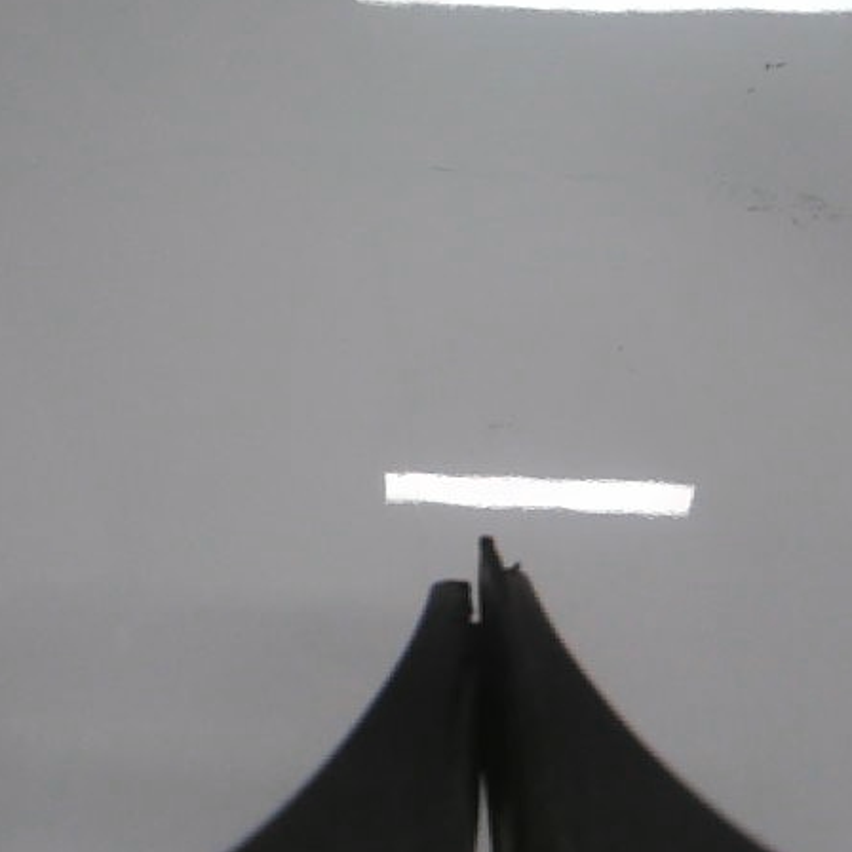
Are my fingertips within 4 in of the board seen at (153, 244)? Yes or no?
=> No.
